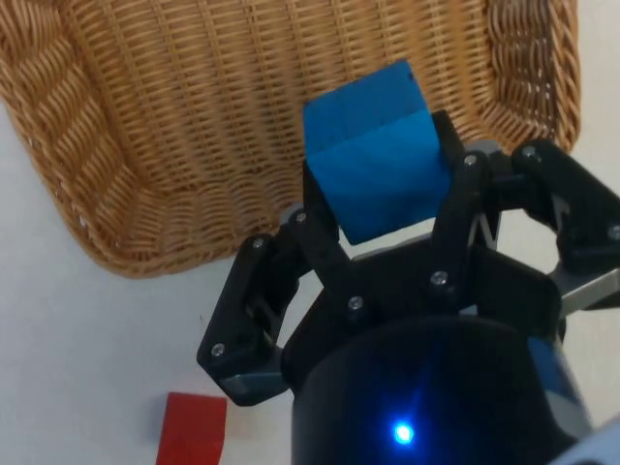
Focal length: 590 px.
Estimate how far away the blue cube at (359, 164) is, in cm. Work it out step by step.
Actual size ~ 4.2 cm
Edge pixels: (317, 183), (435, 131)
Size in pixels = sqrt((435 - 317)**2 + (183 - 131)**2) = 129 px
Depth = focal length * actual size / size in pixels = 590 * 4.2 / 129 = 19.2 cm
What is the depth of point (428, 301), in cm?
13.5
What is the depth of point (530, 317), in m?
0.128
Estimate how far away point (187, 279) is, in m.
0.443
